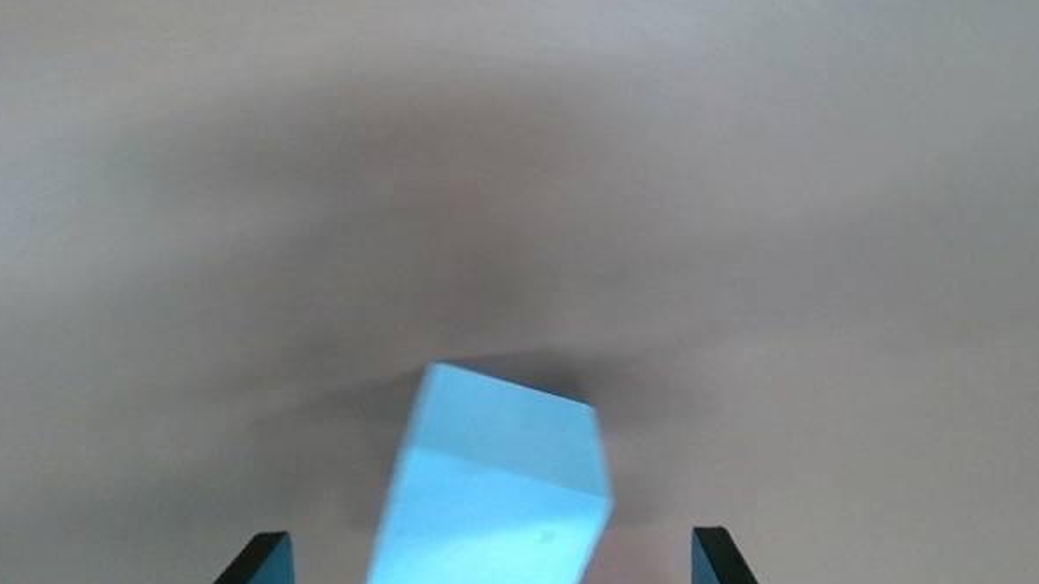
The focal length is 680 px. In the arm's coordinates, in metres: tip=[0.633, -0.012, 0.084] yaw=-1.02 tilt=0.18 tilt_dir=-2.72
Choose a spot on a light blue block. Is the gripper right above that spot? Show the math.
Light blue block: at (495, 514)
Where the gripper would land: (506, 431)
Error right in the picture ≈ -0.003 m
Error up in the picture ≈ -0.022 m
Picture right, in the arm's axes = (cos(yaw), sin(yaw)) = (cos(-1.02), sin(-1.02)) = (0.523, -0.852)
Picture up, in the arm's axes = (-sin(yaw), cos(yaw)) = (0.852, 0.523)
Move = error right · picture right + error up · picture up = -0.003 · (0.523, -0.852) + (-0.022) · (0.852, 0.523) = (-0.020, -0.009) m
New position = tip + move = (0.633, -0.012) + (-0.020, -0.009) = (0.613, -0.021) m
Length of the move = √((-0.020)² + (-0.009)²) = 0.022 m
Lined up (within 0.02 m)? 0.022 ≥ 0.02, so no
